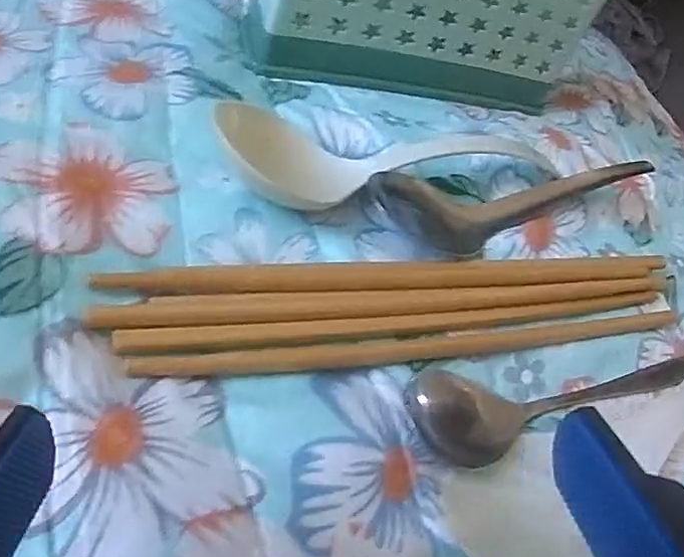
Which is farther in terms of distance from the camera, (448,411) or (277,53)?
(277,53)

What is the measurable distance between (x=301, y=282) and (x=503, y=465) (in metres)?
0.087

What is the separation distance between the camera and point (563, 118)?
0.341 m

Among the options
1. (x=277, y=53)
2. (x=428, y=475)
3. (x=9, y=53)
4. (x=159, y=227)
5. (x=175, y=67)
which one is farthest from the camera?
(x=277, y=53)

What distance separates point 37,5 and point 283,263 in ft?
0.591

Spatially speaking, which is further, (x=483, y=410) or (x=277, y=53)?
(x=277, y=53)

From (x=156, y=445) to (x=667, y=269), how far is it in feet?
0.844

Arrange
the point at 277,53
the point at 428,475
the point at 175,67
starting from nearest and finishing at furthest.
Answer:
the point at 428,475 < the point at 175,67 < the point at 277,53

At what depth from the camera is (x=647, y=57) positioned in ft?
2.274

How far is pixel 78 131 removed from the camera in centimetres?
20.7

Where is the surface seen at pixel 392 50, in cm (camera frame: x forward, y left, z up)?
(29.1, -2.6, 11.2)

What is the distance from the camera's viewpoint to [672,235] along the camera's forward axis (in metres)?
0.319

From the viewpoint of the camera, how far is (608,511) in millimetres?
89

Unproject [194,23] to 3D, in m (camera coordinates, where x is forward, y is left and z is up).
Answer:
(0.280, 0.072, 0.125)

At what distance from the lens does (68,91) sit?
217 mm

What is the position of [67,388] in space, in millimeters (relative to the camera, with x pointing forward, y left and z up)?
(147, 70, -29)

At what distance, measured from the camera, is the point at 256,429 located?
16.2cm

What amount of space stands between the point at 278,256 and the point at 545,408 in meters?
0.107

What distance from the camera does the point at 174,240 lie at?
19.7 cm

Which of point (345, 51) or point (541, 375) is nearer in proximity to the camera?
point (541, 375)

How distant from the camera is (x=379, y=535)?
5.98 inches

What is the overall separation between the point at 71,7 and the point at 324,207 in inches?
6.36

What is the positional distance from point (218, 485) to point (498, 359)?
11.0 cm
